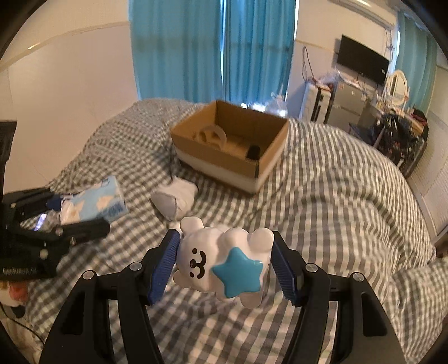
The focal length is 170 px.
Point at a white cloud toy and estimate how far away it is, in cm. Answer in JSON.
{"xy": [221, 263], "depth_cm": 8.8}
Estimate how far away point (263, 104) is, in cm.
208.5
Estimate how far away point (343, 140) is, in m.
0.406
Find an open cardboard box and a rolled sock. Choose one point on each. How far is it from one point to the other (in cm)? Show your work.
Open cardboard box: at (232, 142), depth ≈ 48.5 cm
Rolled sock: at (175, 197), depth ≈ 31.8 cm
Gap across the image ≈ 18.8 cm
Depth gap = 48.5 − 31.8 = 16.7 cm
Total distance = √(gap across the image² + depth gap²) = √(18.8² + 16.7²) = 25.1 cm
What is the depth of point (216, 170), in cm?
36.2
